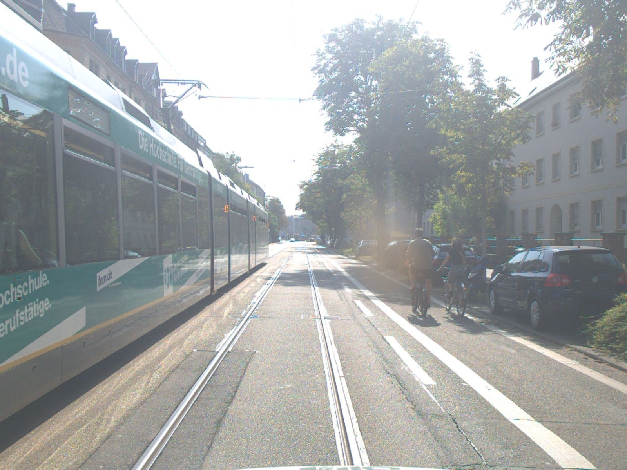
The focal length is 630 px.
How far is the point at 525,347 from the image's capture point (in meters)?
9.81

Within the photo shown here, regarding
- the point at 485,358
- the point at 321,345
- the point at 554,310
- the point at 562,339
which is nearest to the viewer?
the point at 485,358

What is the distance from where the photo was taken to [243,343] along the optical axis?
935 cm

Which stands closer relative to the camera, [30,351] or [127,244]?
[30,351]

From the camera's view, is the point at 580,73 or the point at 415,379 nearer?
the point at 415,379

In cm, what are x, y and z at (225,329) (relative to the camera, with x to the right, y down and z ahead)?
(-151, 155, 1086)

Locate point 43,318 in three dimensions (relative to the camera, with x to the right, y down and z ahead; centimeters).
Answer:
(-213, 63, 501)

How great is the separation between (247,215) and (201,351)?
15.9 metres

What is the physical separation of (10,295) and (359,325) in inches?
313

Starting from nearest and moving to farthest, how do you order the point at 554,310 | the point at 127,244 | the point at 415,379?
the point at 415,379
the point at 127,244
the point at 554,310

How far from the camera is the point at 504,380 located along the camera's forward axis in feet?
23.7

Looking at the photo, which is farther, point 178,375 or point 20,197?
point 20,197

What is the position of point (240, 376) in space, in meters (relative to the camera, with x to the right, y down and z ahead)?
(-0.83, 1.53, 7.22)

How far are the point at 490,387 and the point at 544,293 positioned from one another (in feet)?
17.3

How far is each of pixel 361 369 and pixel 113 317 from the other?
9.47ft

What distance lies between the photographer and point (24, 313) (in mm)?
4650

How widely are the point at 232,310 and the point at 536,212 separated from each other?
32393 mm

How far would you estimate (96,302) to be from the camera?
6278 millimetres

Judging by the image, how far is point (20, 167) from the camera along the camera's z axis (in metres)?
9.76

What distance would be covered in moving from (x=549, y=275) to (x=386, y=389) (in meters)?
6.00

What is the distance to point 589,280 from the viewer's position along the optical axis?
11.1m

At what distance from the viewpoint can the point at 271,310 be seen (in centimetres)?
1380

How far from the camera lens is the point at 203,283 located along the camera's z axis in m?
13.0
